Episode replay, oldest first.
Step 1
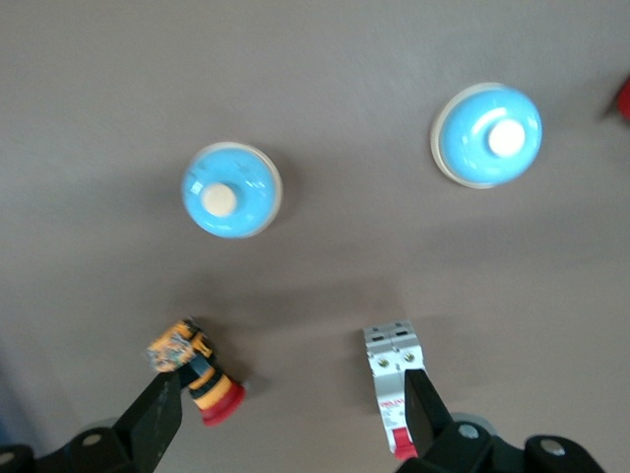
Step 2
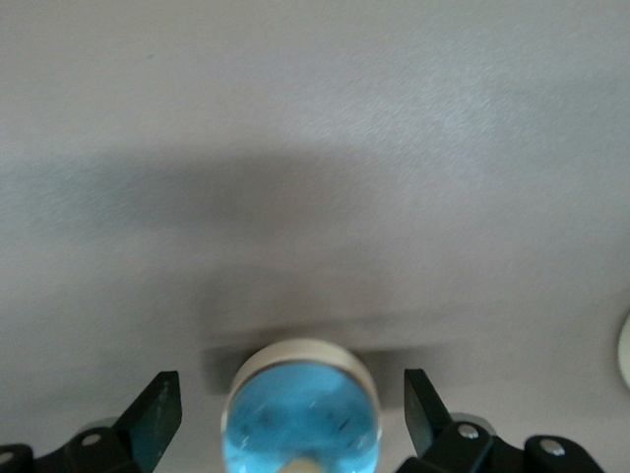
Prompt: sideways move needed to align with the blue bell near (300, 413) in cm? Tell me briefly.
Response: From here, 0.5 centimetres right.

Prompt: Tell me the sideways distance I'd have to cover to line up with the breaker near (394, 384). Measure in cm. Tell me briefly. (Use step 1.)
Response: 6.2 centimetres right, more or less.

